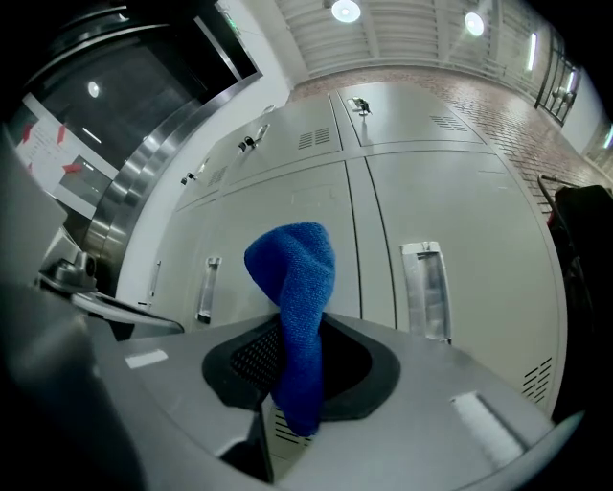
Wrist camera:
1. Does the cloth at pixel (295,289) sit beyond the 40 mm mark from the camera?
yep
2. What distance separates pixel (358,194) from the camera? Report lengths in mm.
About 171 mm from the camera.
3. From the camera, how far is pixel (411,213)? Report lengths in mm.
Around 138 mm.
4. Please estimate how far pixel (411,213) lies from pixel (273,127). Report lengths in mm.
About 452 mm.
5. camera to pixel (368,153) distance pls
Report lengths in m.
0.193 m or so.
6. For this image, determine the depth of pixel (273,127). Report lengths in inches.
14.5 in from the camera.
